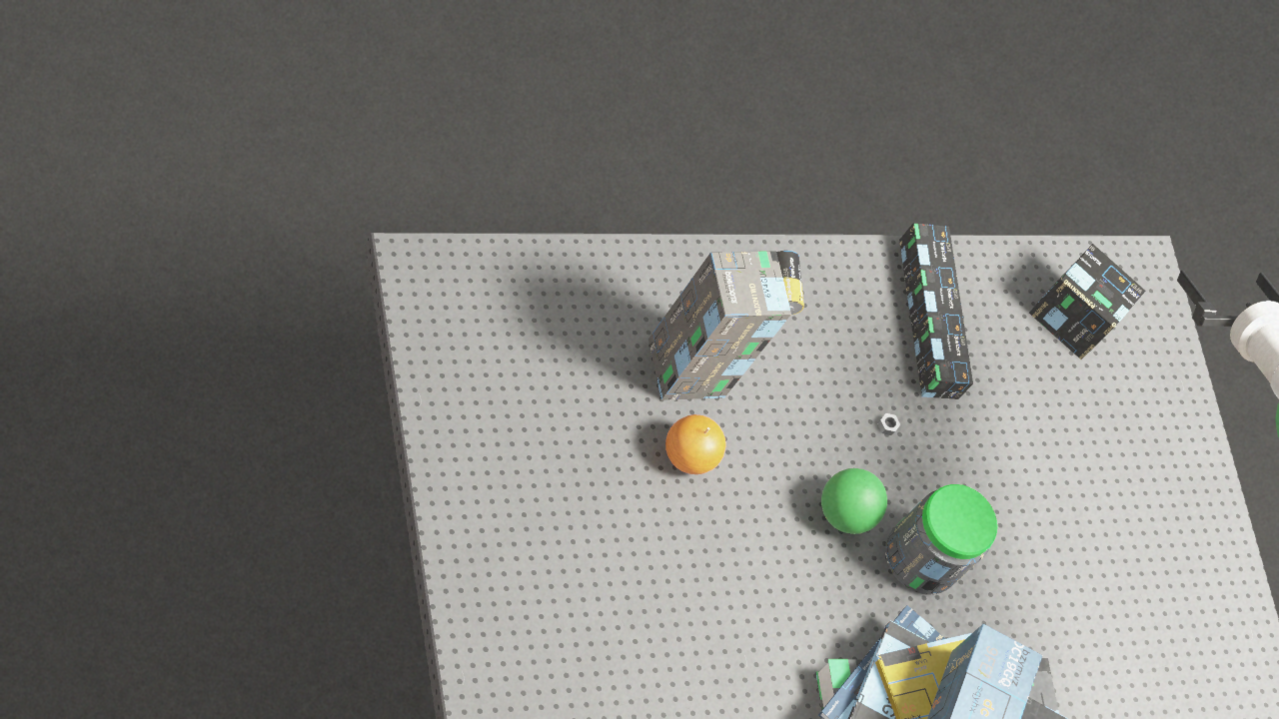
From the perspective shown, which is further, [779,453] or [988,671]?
[779,453]

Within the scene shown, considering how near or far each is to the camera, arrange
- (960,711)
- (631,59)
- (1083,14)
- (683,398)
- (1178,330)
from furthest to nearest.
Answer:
1. (1083,14)
2. (631,59)
3. (1178,330)
4. (683,398)
5. (960,711)

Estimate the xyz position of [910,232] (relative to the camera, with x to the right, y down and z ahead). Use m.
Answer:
(0.292, -0.137, 3.028)

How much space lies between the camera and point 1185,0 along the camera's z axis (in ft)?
15.163

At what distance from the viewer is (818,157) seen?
4230 mm

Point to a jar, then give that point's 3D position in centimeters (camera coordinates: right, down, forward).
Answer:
[941, 539], at (29.8, 17.8, 277.3)

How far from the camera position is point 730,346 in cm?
277.4

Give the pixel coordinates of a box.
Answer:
(1087,302)

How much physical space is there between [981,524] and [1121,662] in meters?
0.241

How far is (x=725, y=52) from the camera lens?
426.3 cm

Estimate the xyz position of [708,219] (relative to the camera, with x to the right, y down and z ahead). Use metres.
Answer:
(0.102, -0.206, 4.113)

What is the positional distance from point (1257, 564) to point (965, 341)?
0.400m

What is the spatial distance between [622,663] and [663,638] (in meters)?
0.053

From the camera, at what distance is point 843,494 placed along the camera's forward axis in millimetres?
2816

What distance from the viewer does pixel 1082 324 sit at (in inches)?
119.03

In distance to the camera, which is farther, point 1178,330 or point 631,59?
point 631,59

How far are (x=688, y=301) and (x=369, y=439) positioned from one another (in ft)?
3.533

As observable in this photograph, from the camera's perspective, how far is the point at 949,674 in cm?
272.3

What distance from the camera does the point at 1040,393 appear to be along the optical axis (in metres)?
3.024
